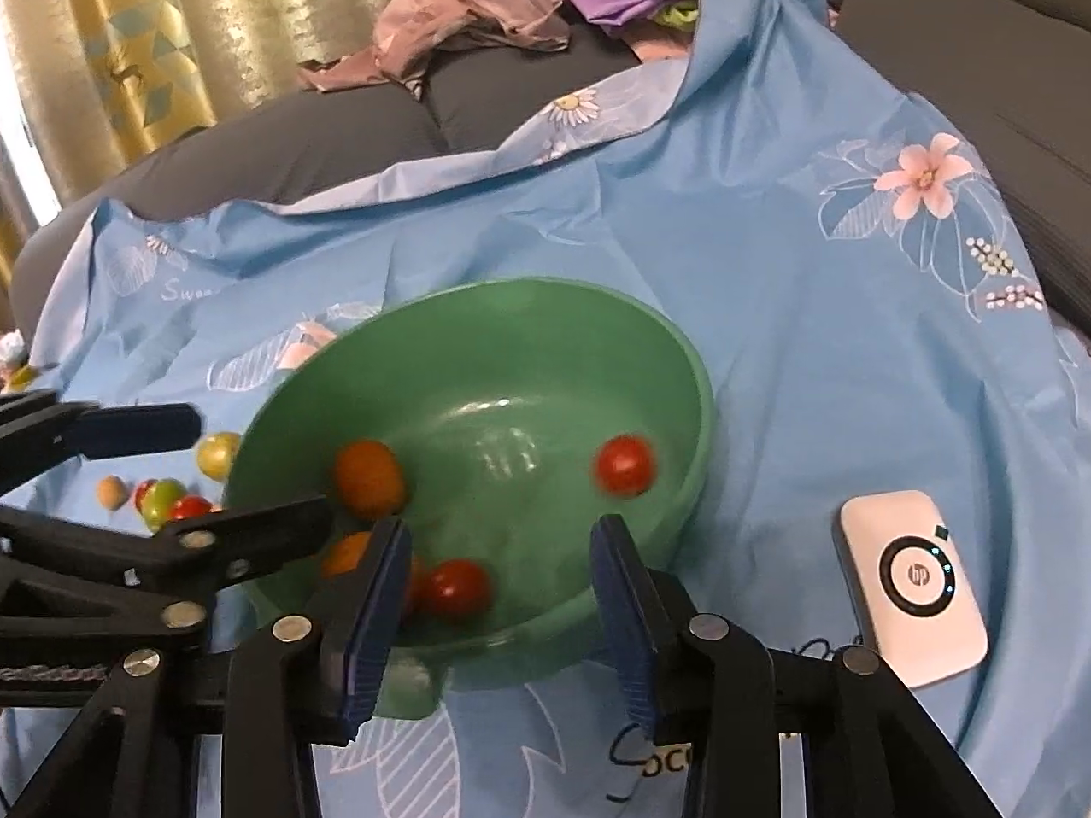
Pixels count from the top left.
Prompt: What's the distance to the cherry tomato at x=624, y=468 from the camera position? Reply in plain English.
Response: It's 9.0 inches away.

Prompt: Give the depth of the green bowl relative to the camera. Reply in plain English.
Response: Around 11.8 inches.

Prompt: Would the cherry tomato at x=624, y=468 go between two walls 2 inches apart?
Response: yes

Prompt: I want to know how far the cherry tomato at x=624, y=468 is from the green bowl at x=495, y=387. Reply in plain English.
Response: Estimated: 3.8 inches.

